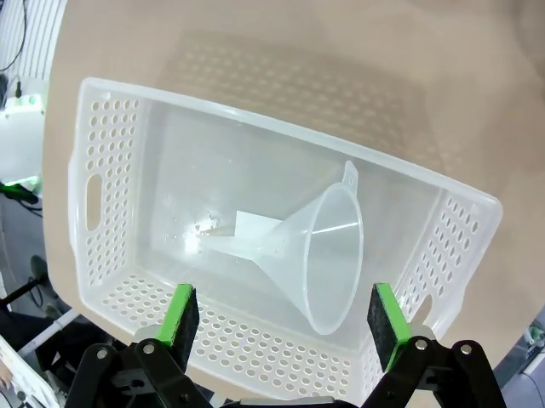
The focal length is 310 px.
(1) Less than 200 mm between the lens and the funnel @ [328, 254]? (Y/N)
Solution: N
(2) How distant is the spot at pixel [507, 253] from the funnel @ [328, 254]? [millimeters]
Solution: 163 mm
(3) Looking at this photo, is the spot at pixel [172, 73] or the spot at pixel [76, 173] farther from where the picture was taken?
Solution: the spot at pixel [172, 73]
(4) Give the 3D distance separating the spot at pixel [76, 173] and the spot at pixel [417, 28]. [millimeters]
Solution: 280 mm
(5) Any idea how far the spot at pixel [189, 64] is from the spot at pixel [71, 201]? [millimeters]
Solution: 150 mm
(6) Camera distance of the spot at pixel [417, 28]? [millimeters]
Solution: 181 mm
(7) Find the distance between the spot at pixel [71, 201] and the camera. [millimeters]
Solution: 213 mm
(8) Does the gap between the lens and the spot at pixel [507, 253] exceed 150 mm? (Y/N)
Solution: Y
